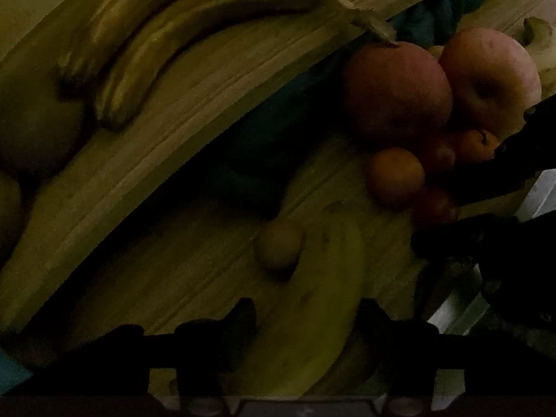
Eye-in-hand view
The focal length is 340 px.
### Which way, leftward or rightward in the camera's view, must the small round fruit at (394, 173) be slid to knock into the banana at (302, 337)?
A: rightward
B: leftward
B

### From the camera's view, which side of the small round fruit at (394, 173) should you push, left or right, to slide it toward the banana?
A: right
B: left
A

